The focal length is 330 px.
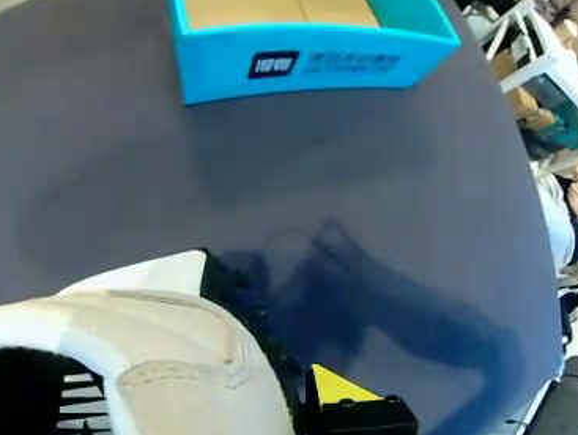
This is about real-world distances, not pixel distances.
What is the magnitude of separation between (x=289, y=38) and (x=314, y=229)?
0.758 feet

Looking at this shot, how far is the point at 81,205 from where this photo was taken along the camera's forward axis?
34.4cm

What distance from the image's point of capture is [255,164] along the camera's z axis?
0.413 metres

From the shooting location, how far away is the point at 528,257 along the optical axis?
0.530 metres

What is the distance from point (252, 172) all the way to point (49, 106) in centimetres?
30.5

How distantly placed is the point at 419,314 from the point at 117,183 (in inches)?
17.36

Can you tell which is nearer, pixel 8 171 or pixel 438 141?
pixel 8 171

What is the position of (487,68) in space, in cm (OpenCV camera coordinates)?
(45.4, -35.2, 61.1)

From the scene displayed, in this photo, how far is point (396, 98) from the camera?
1.639 ft

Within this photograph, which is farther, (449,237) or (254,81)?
(449,237)

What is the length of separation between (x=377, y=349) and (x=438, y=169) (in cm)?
29.5

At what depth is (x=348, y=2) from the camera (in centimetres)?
51.8

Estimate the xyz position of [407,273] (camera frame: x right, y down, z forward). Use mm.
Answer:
(167, 77, 443)

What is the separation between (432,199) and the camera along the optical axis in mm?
479

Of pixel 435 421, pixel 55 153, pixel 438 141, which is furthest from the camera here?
pixel 438 141

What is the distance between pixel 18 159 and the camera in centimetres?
32.7

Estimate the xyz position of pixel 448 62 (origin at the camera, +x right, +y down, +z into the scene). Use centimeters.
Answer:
(32.1, -32.1, 56.7)

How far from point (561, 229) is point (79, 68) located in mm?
1274

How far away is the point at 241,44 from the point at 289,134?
0.488ft

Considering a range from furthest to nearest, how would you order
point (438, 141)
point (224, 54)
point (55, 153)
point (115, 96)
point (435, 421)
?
point (438, 141) → point (435, 421) → point (115, 96) → point (55, 153) → point (224, 54)

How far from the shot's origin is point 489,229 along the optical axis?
507mm

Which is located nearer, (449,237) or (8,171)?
(8,171)

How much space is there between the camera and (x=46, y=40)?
0.363m
